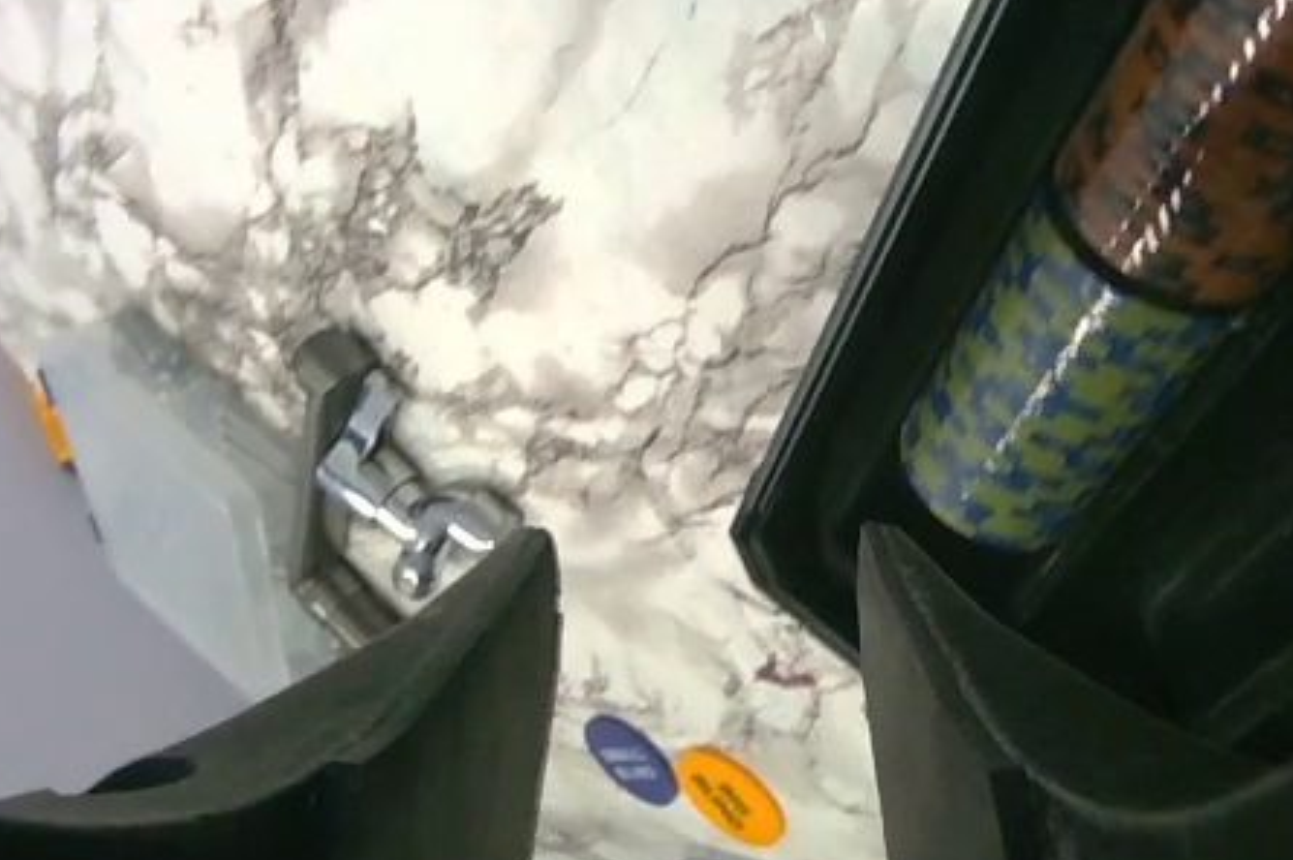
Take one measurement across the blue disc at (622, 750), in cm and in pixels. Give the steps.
Real size ≈ 4.8 cm
Endpoints: (591, 719), (673, 801)
Size in pixels = √((673 - 591)² + (801 - 719)²) = 116 px
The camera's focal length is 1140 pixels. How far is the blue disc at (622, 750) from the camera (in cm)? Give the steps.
Distance = focal length · real size / size in pixels = 1140 · 4.8 / 116 = 47.2 cm
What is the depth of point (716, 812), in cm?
45.2
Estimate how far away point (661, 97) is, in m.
0.272
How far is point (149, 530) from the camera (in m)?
0.570
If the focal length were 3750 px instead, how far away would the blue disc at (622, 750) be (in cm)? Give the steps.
Distance = focal length · real size / size in pixels = 3750 · 4.8 / 116 = 155.2 cm
